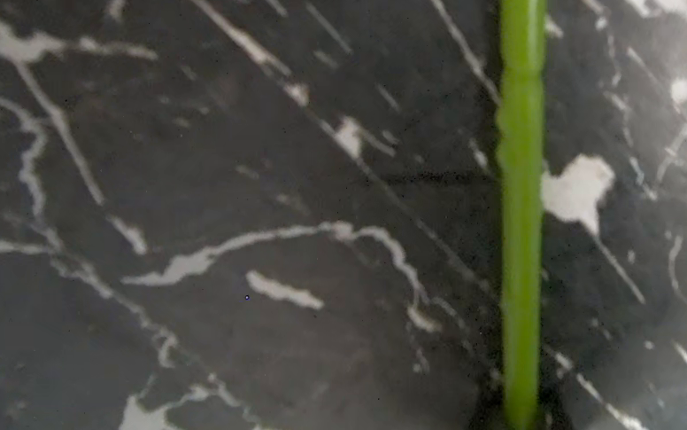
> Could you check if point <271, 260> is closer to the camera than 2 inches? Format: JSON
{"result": false}
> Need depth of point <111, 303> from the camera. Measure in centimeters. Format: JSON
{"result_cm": 8.9}
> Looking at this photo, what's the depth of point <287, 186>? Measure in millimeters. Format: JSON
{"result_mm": 73}
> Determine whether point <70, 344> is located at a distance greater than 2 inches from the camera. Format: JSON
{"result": true}
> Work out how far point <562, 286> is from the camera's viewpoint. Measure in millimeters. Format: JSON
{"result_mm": 71}
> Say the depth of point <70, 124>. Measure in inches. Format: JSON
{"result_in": 3.0}
